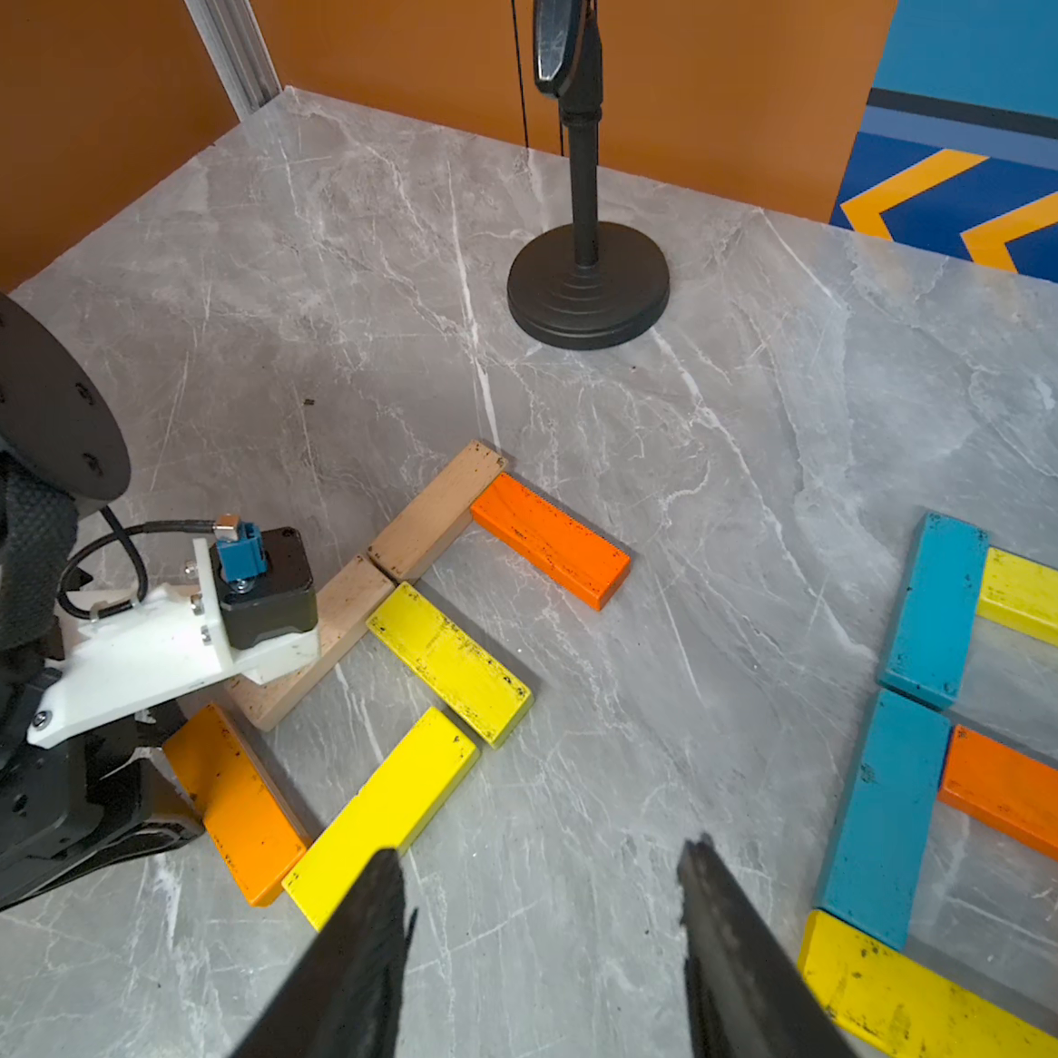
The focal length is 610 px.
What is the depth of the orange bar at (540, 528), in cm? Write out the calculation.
Physical size ≈ 9.2 cm
Opposite edges: (485, 490), (620, 585)
Size in pixels = √((620 − 485)² + (585 − 490)²) = 165 px
Distance = focal length × physical size / size in pixels = 610 × 9.2 / 165 = 34.0 cm
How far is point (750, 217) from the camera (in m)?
0.469
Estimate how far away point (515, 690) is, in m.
0.287
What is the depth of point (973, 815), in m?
0.250
